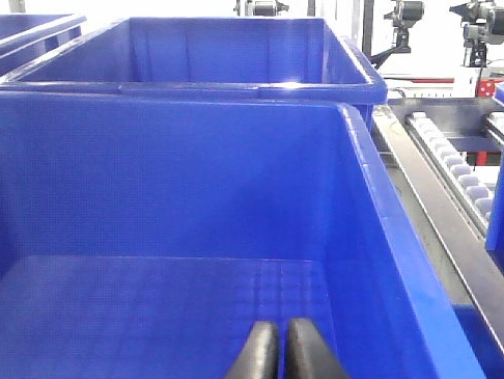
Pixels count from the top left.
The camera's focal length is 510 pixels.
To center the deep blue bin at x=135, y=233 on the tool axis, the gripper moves 13.4 centimetres to the left and 11.2 centimetres down.
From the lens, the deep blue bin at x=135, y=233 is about 48.4 centimetres away.
